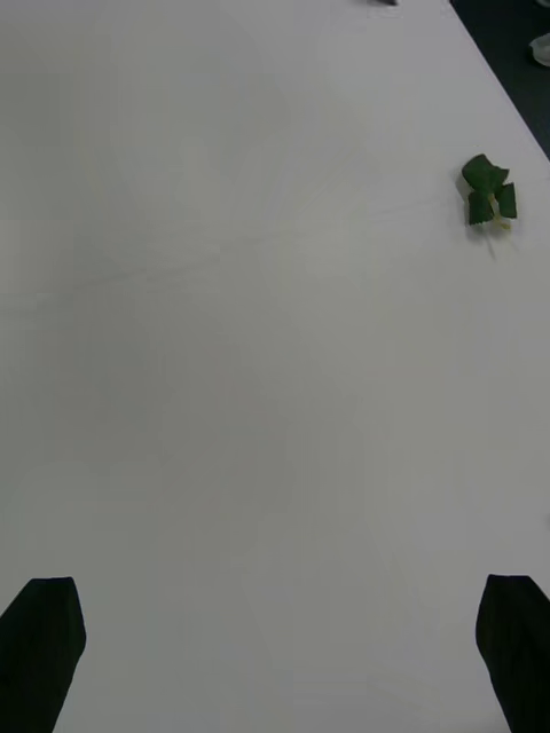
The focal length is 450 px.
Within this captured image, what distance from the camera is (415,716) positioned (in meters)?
0.315

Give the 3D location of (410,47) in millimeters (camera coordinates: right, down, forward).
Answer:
(169, -384, 533)

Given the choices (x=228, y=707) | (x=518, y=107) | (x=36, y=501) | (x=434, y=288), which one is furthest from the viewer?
(x=518, y=107)

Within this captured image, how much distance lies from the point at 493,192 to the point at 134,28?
0.461 metres

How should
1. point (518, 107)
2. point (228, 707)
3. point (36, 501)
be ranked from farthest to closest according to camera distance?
1. point (518, 107)
2. point (36, 501)
3. point (228, 707)

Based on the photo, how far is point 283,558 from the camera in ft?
1.141

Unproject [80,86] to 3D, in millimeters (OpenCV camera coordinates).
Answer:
(-213, -319, 504)

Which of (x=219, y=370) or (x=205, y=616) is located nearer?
(x=205, y=616)

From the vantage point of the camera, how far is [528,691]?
0.271 ft

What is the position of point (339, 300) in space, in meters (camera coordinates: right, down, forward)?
(0.066, -0.063, 0.420)

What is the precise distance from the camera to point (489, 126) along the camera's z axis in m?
0.493

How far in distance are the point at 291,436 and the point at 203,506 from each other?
0.298 ft

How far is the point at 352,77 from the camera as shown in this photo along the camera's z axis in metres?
0.515

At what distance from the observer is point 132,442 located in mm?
375

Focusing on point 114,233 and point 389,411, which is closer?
point 389,411

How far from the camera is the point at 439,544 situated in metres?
0.352

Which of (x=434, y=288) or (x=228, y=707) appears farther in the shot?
(x=434, y=288)

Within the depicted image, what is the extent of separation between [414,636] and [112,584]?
0.752ft

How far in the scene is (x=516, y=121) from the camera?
49.6cm

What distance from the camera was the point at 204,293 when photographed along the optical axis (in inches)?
16.56

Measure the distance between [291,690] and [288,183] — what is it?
0.445 meters

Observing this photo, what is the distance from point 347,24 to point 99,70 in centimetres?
30.3

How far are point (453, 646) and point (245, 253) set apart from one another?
370 millimetres
